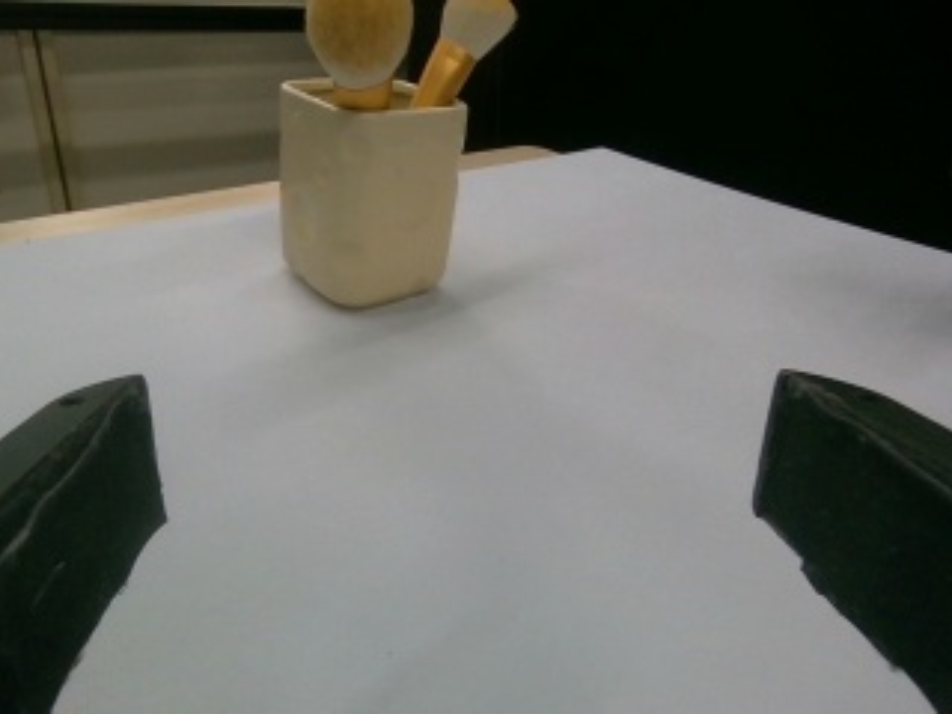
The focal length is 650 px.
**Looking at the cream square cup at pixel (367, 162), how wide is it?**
Looks like 9.7 centimeters.

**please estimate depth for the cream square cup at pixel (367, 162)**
Maybe 31.4 centimeters.

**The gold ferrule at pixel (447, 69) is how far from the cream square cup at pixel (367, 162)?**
I'd say 6.6 centimeters.

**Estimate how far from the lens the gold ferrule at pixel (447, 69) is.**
The camera is 32.7 centimeters from the gold ferrule at pixel (447, 69).

